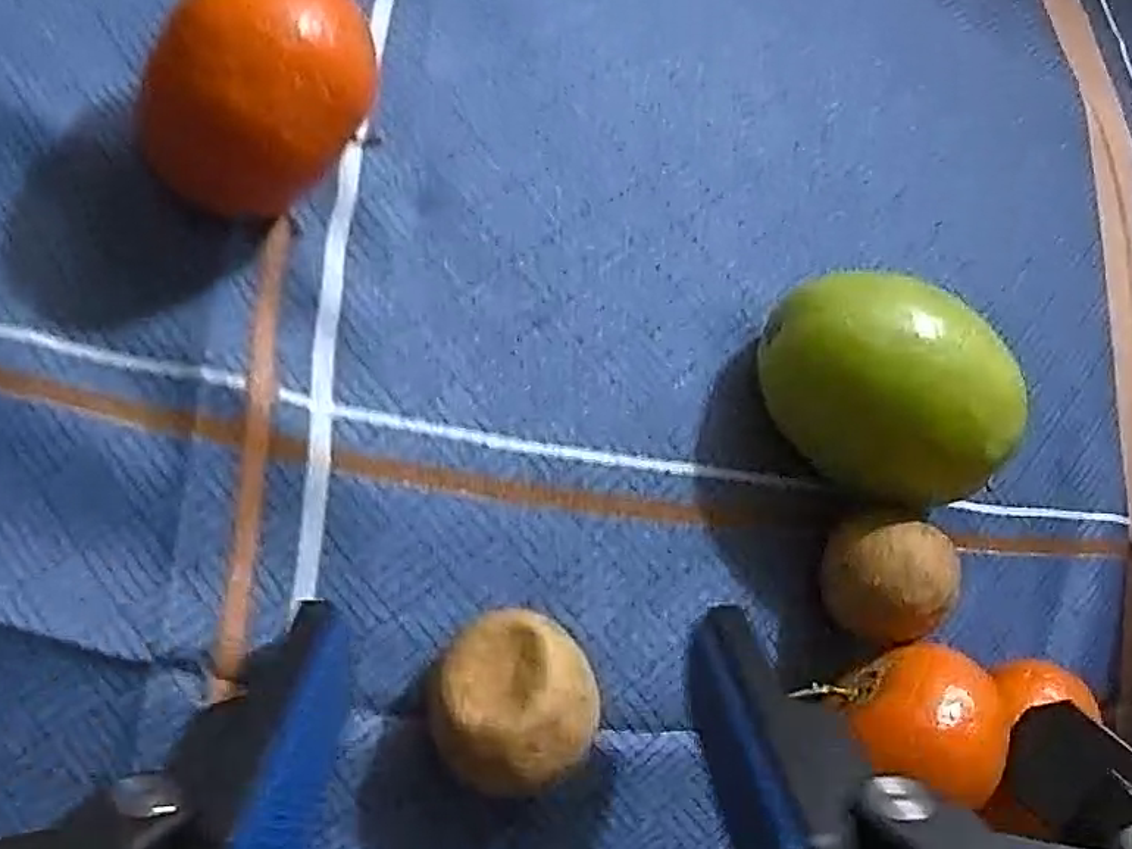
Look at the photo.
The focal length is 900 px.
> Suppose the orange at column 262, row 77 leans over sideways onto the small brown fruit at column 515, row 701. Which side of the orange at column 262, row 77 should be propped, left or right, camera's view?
Right.
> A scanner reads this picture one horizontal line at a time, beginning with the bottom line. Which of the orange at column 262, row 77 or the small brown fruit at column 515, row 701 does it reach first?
The small brown fruit.
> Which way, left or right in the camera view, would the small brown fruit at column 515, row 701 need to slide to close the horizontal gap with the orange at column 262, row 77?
Left.
